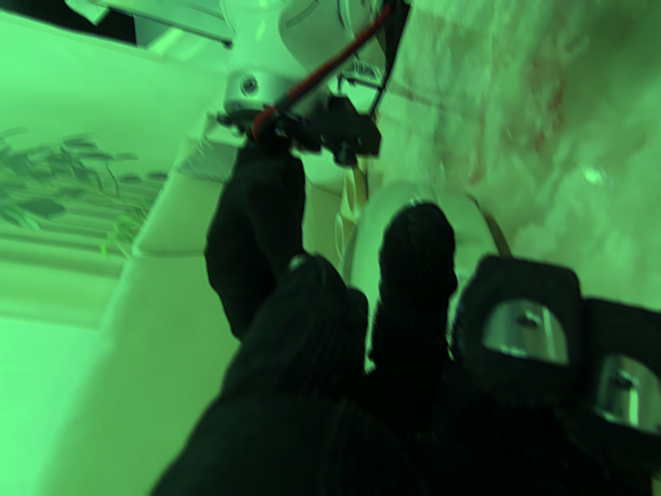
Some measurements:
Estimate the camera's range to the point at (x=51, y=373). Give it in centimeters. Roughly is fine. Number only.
50
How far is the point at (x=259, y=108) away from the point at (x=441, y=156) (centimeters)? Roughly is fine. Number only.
25
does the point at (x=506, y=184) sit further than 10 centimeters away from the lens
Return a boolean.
true
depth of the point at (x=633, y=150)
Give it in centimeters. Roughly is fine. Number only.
17
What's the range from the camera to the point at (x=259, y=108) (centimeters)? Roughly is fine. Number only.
24
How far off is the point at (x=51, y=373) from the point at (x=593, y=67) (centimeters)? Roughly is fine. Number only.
63
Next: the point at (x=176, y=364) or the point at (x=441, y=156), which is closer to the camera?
point at (x=441, y=156)
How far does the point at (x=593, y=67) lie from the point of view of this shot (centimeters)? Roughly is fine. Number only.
21
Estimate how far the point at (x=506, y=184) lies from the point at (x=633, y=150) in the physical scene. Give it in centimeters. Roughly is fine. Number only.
11
